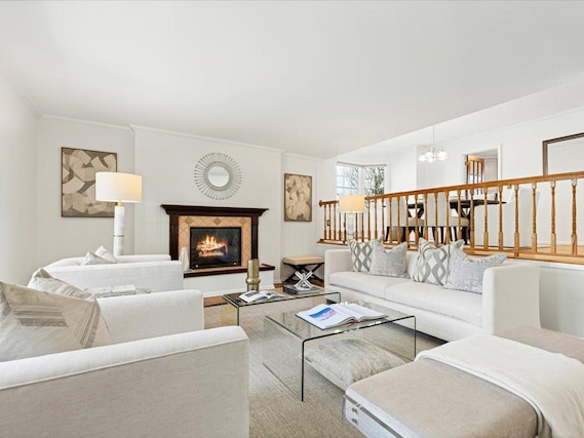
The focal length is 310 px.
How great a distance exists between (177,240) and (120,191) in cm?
165

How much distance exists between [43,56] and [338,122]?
309 cm

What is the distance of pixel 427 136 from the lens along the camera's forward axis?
6.26 meters

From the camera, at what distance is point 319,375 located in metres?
2.17

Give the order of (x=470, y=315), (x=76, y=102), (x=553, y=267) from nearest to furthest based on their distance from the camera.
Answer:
(x=470, y=315) → (x=553, y=267) → (x=76, y=102)

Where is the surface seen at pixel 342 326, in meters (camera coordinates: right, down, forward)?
(0.33, 0.71, 2.05)

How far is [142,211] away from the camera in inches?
178

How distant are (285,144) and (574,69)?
3658 millimetres

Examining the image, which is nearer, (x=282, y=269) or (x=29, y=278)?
(x=29, y=278)

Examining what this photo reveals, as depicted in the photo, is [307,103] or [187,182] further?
[187,182]

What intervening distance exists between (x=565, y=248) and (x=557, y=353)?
3617 mm

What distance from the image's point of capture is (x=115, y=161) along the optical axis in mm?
4424

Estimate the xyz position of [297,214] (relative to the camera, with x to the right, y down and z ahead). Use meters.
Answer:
(0.11, -0.08, 6.03)

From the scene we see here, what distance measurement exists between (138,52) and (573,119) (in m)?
5.99

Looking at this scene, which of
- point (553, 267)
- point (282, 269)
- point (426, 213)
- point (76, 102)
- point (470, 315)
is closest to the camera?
point (470, 315)

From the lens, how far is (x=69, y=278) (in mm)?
2358

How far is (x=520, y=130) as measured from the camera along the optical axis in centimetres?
542

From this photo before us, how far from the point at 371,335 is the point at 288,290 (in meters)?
0.86

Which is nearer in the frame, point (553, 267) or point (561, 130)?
point (553, 267)

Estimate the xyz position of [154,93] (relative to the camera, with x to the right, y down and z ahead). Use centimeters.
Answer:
(-144, -131, 330)

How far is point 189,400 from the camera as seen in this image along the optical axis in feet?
3.19

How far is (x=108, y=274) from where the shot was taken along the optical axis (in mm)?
2518

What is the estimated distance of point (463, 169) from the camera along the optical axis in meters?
6.36
